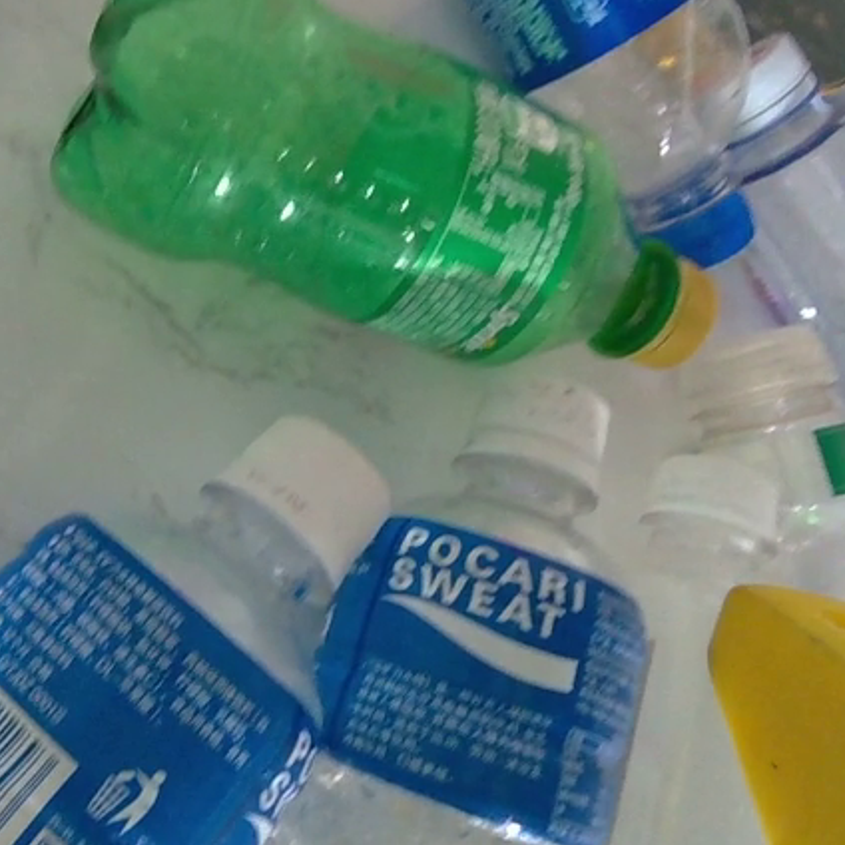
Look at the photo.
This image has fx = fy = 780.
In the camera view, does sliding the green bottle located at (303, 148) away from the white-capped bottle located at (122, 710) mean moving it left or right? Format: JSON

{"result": "right"}

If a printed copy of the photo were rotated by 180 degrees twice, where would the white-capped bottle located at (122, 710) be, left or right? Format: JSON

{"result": "left"}

